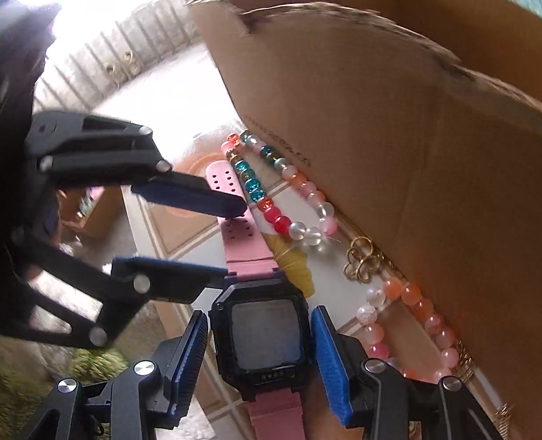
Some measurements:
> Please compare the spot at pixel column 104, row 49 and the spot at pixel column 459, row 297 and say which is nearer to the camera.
spot at pixel column 459, row 297
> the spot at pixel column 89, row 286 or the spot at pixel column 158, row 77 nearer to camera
spot at pixel column 89, row 286
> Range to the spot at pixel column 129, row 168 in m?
0.114
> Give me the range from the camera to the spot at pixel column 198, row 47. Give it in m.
1.876
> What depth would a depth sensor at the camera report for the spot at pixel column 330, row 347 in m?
0.087
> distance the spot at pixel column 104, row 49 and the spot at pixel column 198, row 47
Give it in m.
0.821
